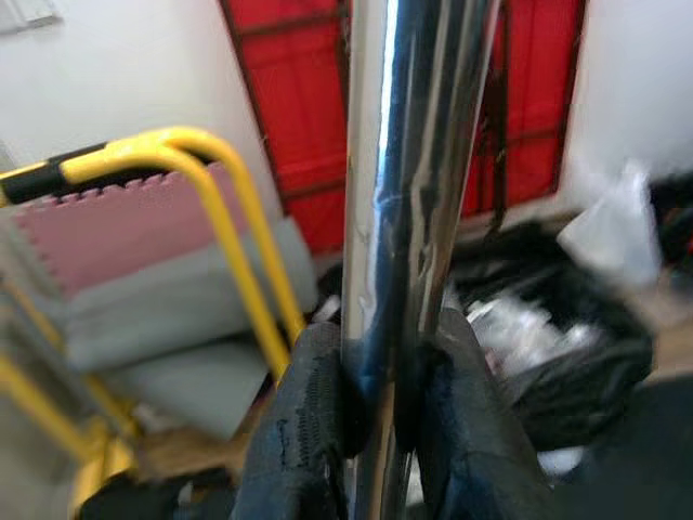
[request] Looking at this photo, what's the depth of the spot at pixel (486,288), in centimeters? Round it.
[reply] ~106 centimeters
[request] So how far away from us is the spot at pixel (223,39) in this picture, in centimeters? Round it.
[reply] ~102 centimeters
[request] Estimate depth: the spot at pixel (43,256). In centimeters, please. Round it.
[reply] ~112 centimeters
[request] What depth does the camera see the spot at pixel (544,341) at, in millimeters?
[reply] ~981 millimeters
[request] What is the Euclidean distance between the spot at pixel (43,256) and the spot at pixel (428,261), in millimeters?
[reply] ~1324 millimeters
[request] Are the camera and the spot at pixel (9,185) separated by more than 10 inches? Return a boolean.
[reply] true
